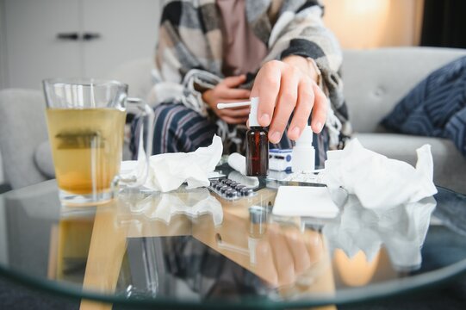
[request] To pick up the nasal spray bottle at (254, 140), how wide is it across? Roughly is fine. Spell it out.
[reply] Three centimetres.
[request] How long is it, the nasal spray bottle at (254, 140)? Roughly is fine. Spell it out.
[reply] Ten centimetres.
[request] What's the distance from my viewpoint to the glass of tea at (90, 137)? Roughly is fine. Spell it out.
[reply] Fifty-seven centimetres.
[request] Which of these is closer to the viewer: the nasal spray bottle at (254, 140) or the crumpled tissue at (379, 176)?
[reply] The crumpled tissue.
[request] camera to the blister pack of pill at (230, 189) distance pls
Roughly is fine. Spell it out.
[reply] Sixty-four centimetres.
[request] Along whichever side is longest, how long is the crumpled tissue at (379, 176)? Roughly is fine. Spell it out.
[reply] Twelve centimetres.
